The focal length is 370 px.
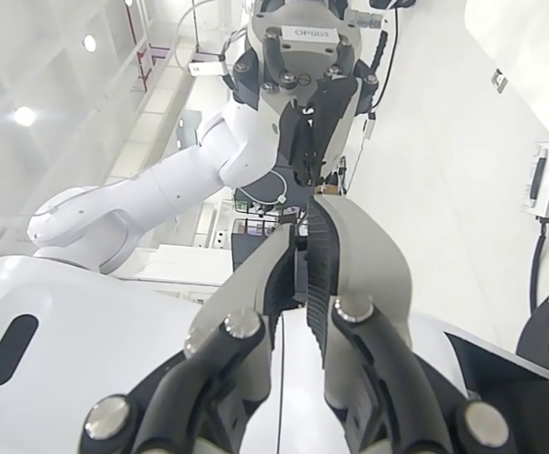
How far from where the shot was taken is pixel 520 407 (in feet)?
2.013

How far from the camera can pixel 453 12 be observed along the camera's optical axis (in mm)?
2091

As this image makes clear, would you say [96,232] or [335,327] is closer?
[335,327]

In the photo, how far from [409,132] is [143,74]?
6299 mm

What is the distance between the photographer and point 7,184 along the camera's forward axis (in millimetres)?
5008

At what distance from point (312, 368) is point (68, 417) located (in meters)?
0.232

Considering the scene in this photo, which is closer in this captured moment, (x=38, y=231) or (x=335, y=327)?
(x=335, y=327)

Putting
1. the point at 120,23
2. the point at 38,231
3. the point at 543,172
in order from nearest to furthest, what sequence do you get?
the point at 38,231 → the point at 543,172 → the point at 120,23

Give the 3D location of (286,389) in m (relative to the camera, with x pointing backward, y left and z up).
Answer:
(-0.381, -0.015, -0.166)

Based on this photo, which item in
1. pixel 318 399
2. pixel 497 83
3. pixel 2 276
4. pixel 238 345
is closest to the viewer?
pixel 238 345

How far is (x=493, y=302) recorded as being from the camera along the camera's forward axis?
1.500 meters

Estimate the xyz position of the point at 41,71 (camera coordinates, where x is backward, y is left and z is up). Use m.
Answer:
(-5.132, 3.108, 2.100)

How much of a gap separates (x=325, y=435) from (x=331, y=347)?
32.4cm

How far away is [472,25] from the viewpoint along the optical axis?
543mm

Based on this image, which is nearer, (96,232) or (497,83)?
(96,232)

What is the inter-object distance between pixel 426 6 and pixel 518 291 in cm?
213.8

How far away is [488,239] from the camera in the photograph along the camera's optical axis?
1.570 m

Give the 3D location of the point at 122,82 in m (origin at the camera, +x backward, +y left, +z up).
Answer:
(-6.786, 2.710, 2.609)

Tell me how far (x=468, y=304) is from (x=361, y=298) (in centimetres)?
186.2

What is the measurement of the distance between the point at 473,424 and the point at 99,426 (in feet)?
0.228

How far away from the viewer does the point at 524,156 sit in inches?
54.06

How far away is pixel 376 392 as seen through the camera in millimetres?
74

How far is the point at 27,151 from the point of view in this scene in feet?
17.140
